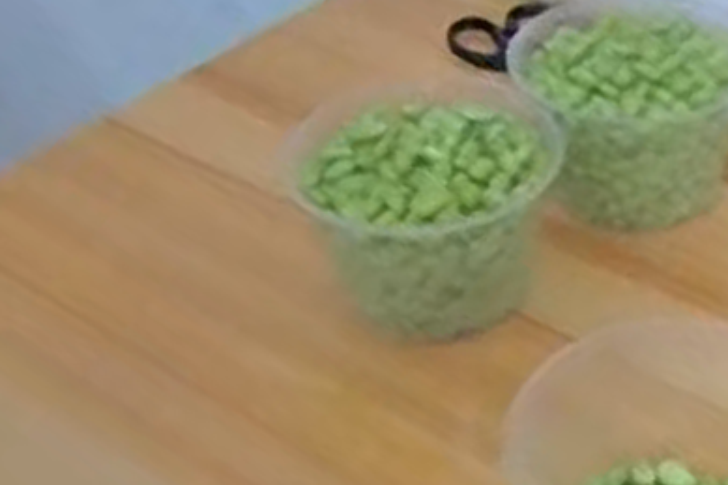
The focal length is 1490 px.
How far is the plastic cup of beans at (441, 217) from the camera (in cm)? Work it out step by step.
Opposite edges: (288, 170), (558, 170)
Physical span: about 11.4 cm
Apparent span = 558 - 288 = 270 px
Depth = focal length * physical span / apparent span = 1490 * 11.4 / 270 = 62.9 cm
